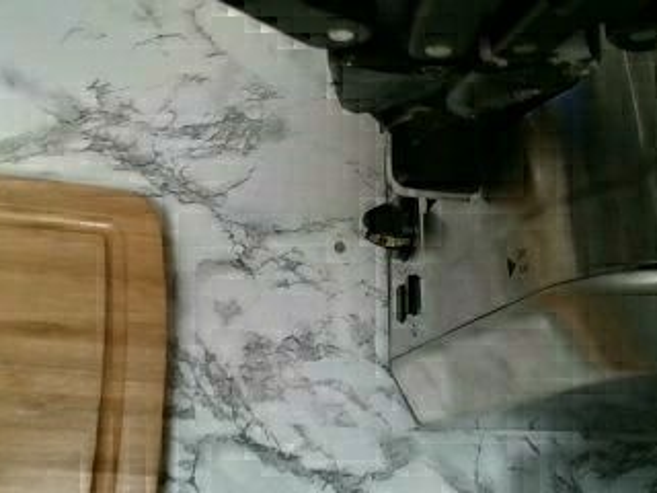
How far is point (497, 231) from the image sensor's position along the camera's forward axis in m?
0.19

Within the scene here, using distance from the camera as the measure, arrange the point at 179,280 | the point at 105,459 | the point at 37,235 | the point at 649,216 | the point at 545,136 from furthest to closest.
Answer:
the point at 179,280 → the point at 37,235 → the point at 105,459 → the point at 545,136 → the point at 649,216

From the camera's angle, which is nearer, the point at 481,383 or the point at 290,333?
the point at 481,383

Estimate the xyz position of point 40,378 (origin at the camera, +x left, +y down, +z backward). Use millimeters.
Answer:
(120, 55, -259)

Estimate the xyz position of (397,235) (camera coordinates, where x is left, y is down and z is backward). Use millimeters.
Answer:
(-28, -5, -259)

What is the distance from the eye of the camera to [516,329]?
17.8 centimetres

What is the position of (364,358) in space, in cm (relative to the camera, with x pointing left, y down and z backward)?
(-1.7, 5.4, -30.5)

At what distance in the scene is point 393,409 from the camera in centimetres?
30.0

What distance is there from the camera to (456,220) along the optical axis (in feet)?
0.72

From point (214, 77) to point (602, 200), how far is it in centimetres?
23.5

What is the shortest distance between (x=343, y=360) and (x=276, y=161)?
10.8cm

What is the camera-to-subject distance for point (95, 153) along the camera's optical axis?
31.4cm

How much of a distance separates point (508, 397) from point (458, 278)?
0.04 m

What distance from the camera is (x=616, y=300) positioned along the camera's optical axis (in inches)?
6.06

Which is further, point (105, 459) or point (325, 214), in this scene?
point (325, 214)

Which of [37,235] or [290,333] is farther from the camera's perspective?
[290,333]

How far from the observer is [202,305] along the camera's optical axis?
29.9cm

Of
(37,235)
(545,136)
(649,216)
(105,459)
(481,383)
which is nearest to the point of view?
(649,216)

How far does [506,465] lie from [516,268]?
0.16 meters

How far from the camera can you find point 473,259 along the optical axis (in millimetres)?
201

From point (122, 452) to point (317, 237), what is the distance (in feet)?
0.44

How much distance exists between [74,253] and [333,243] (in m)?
0.12

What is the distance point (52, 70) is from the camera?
32.5cm
